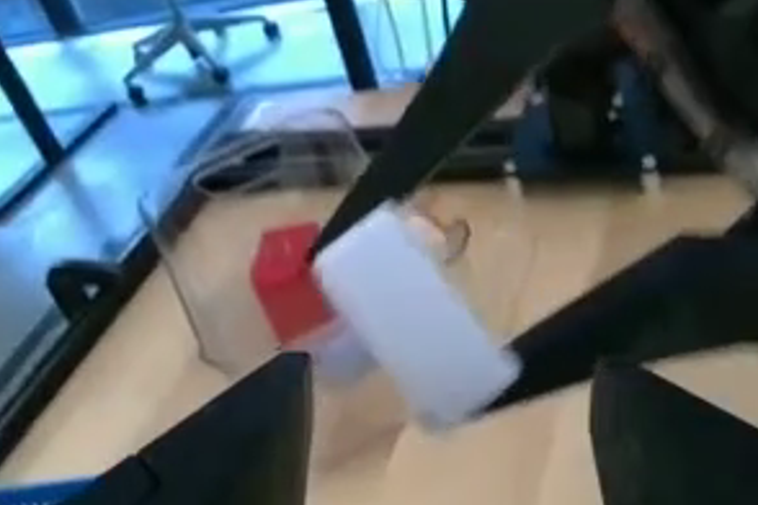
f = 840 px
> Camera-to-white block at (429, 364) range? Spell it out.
Six inches
